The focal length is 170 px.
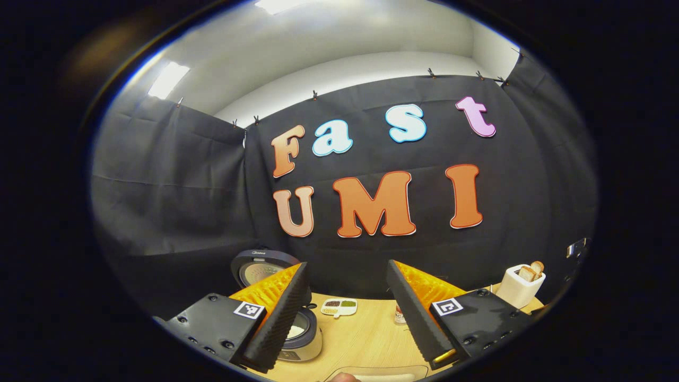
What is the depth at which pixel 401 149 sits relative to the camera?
71.3cm

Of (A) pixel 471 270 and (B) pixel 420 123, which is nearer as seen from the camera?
(A) pixel 471 270

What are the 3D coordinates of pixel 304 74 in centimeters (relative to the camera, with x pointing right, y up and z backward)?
(-34.7, 125.4, -120.9)

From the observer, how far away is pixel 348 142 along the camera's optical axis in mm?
835

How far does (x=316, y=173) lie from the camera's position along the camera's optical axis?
2.990 feet

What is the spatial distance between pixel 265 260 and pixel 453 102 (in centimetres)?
107.5

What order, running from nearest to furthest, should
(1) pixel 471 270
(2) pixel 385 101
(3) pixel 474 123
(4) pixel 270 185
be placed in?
(1) pixel 471 270, (3) pixel 474 123, (2) pixel 385 101, (4) pixel 270 185

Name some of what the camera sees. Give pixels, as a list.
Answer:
- rice cooker (297, 333)

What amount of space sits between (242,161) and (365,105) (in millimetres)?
1035

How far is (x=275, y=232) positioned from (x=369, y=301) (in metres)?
0.77

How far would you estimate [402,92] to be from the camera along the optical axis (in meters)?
0.73

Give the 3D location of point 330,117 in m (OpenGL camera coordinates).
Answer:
(-0.068, 0.505, -0.926)

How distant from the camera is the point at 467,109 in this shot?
0.57m

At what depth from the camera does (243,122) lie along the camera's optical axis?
1.35m

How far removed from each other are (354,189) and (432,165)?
375 millimetres

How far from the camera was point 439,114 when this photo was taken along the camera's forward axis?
0.64 m

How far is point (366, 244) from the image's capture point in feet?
2.47

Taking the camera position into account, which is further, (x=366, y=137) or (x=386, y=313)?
(x=366, y=137)
